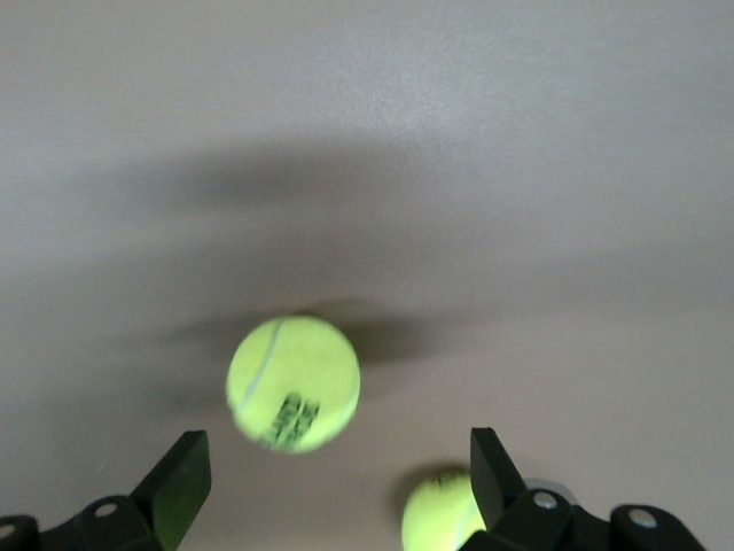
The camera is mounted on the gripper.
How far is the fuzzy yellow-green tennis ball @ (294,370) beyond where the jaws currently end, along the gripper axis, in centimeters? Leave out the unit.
5.1
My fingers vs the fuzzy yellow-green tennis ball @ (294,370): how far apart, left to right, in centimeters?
left by 2.5
